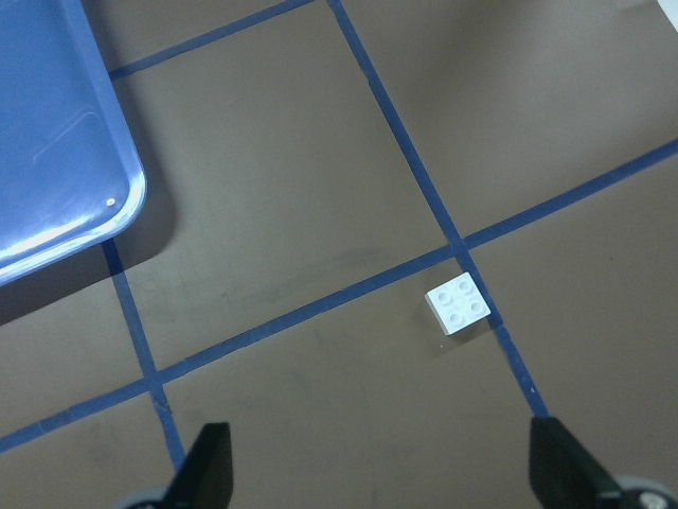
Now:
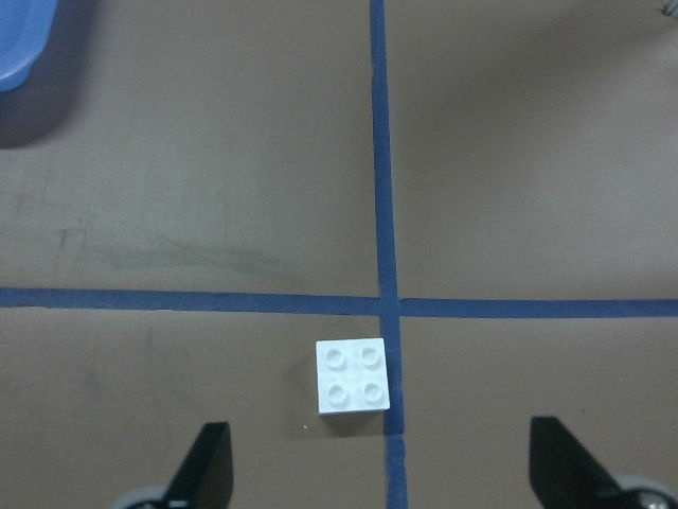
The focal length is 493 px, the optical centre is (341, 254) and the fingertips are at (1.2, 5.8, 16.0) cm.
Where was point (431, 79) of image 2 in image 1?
[412, 63]
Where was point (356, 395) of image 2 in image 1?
[467, 314]
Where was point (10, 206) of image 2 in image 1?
[180, 295]
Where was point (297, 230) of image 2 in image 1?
[373, 223]
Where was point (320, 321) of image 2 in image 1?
[419, 277]
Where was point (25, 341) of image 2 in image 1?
[244, 372]
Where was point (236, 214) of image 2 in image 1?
[328, 231]
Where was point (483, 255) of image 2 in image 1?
[504, 181]
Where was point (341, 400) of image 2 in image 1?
[460, 321]
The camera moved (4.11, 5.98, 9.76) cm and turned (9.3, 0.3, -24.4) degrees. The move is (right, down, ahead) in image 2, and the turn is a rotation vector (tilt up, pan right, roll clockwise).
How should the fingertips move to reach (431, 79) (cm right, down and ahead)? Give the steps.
In image 1: (412, 63)
Lens distortion: small
Without the rotation = (412, 63) rotated by (-9.3, -0.3, 24.4) degrees = (460, 191)
Shift in y = 191 - 79 = 112 px
Pixels from centre = 191 - 254 = -63 px
Depth = (focal length * move down - pixels from centre * move ahead) / shift = (493 * 5.98 - (-63) * 9.76) / 112 = (2948.14 - (-614.88)) / 112 = 3563.02 / 112 = 31.8 cm
Right of the camera = (x - centre x) * depth / focal length = (431 - 341) * 31.8 / 493 = 5.8 cm
Down from the camera = (y - centre y) * depth / focal length = (79 - 254) * 31.8 / 493 = -11.3 cm
Offset = (right, down, depth) - fingertips = (5.8, -11.3, 31.8) - (1.2, 5.8, 16.0) = (4.6, -17.1, 15.8) cm
If I closed now, would that point be between the fingertips? no
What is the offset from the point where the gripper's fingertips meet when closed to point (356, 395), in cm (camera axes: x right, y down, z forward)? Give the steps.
In image 1: (467, 314)
Lens distortion: small
Without the rotation = (467, 314) rotated by (-9.3, -0.3, 24.4) degrees = (415, 444)
Shift in x = 415 - 356 = 59 px
Pixels from centre = 415 - 341 = 74 px
Depth = (focal length * move right - pixels from centre * move ahead) / shift = (493 * 4.11 - 74 * 9.76) / 59 = (2026.23 - 722.24) / 59 = 1303.99 / 59 = 22.1 cm
Right of the camera = (x - centre x) * depth / focal length = (356 - 341) * 22.1 / 493 = 0.7 cm
Down from the camera = (y - centre y) * depth / focal length = (395 - 254) * 22.1 / 493 = 6.3 cm
Offset = (right, down, depth) - fingertips = (0.7, 6.3, 22.1) - (1.2, 5.8, 16.0) = (-0.5, 0.5, 6.1) cm
If I closed now, would that point be between the fingertips? no
